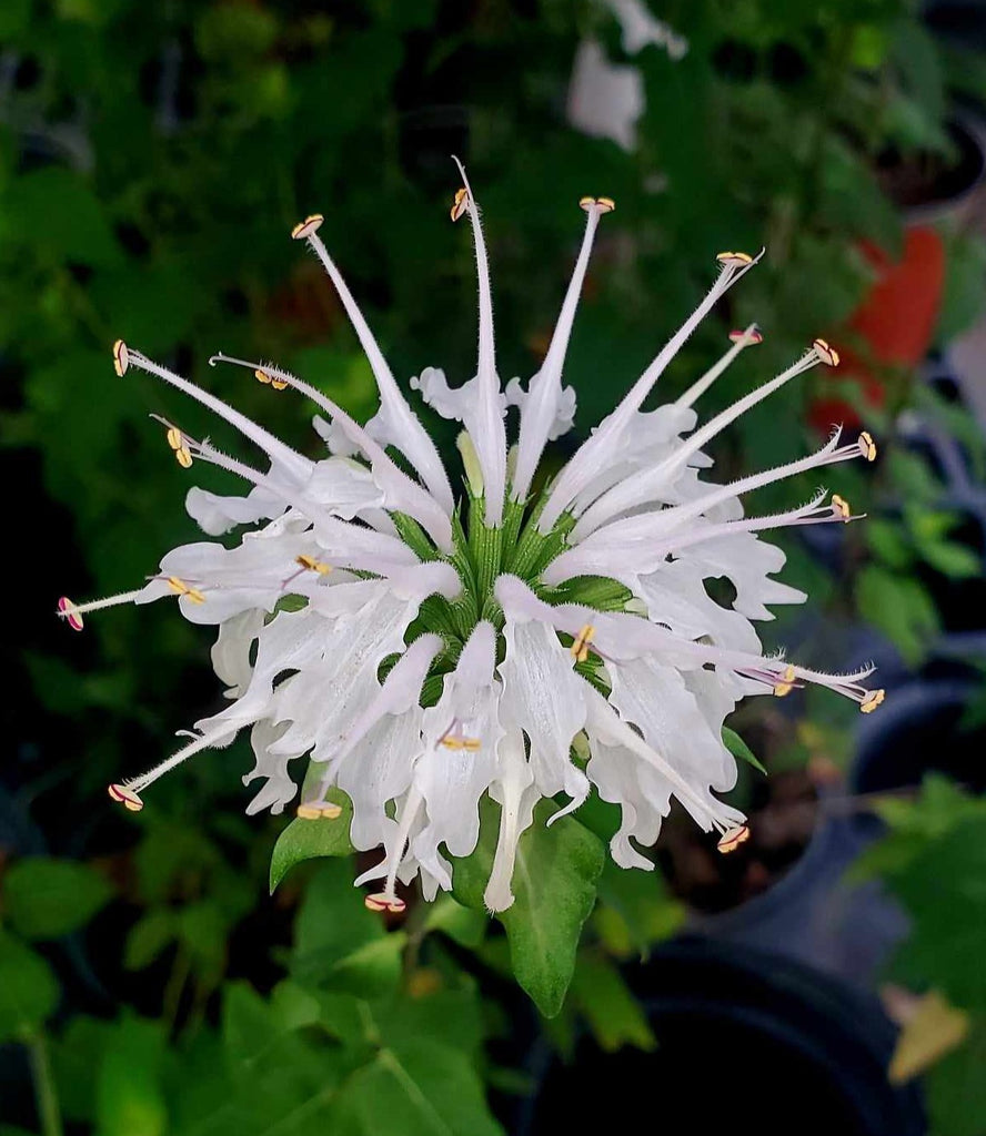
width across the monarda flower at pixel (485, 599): 6.4 cm
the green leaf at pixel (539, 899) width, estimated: 1.0 cm
